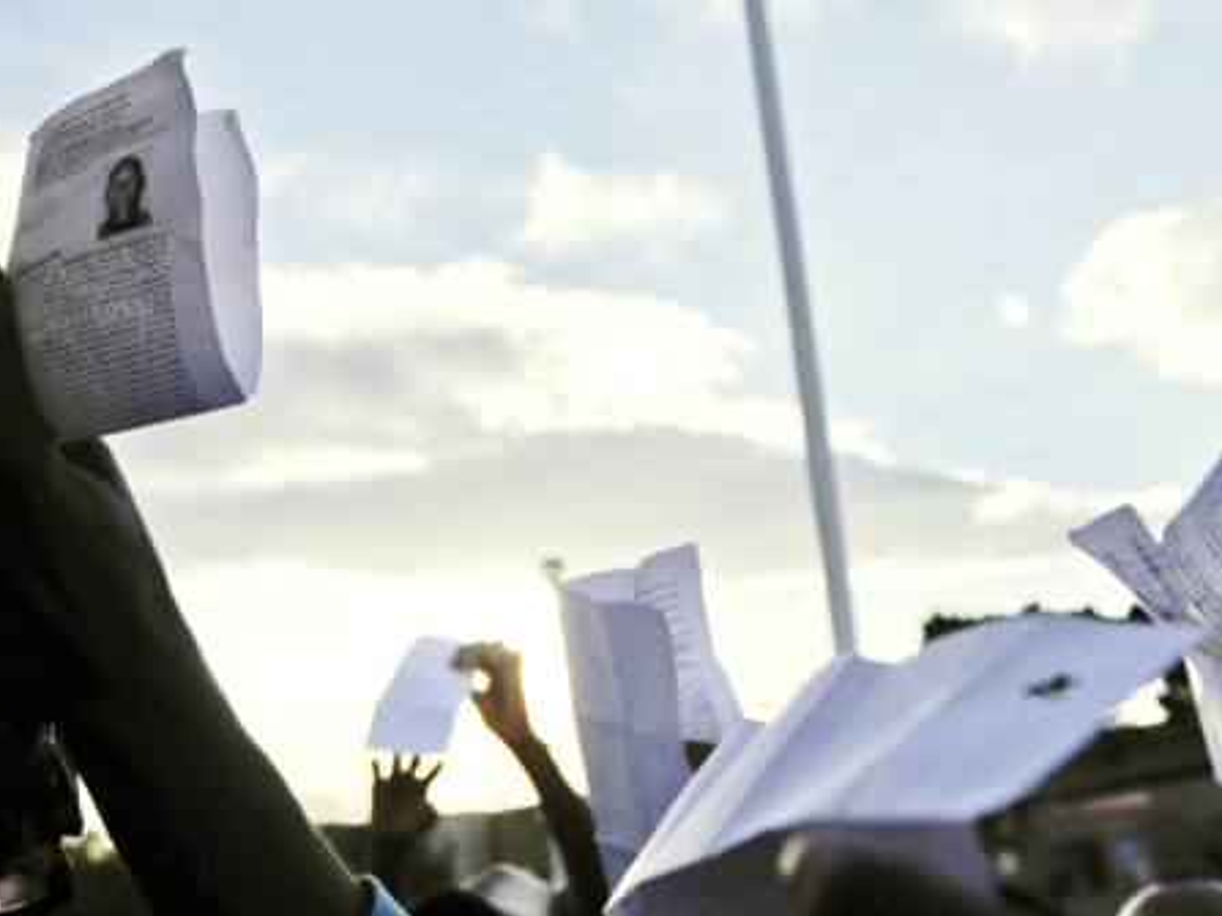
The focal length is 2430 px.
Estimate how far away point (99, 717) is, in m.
1.135
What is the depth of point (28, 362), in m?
1.155
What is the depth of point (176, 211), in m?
1.123
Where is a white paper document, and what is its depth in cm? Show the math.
Location: (138, 258)
Endpoints: (129, 427), (151, 64)
Span in the image = √((151 - 129)² + (427 - 64)²) = 364 px
True span ≈ 17.0 cm
Distance = focal length · true span / span in the image = 2430 · 17.0 / 364 = 113.5 cm
